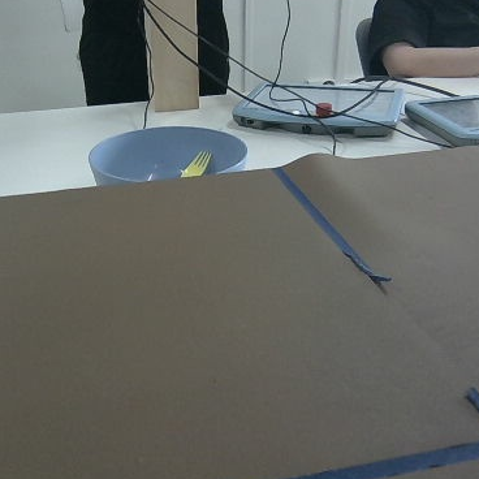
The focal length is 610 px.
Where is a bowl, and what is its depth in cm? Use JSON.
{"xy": [147, 155], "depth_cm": 81.5}
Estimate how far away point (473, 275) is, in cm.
46.3
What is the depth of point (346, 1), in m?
2.541
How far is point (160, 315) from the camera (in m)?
0.430
